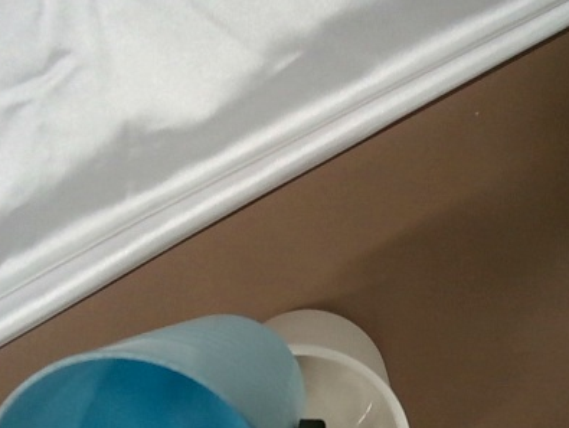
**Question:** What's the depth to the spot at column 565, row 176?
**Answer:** Its depth is about 11.2 inches.

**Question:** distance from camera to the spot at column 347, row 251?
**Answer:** I'd estimate 11.8 inches.

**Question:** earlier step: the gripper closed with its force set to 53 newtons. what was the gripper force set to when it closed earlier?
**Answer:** it was set to 53 newtons.

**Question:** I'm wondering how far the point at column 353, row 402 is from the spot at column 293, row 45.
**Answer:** Approximately 7.5 inches.

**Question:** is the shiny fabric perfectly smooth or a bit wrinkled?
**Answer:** a bit wrinkled

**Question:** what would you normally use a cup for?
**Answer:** it's normally used for holding drinks.

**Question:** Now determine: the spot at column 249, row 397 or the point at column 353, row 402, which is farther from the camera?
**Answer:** That would be the point at column 353, row 402.

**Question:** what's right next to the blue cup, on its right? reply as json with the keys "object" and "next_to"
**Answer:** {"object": "white cup", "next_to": "blue cup"}

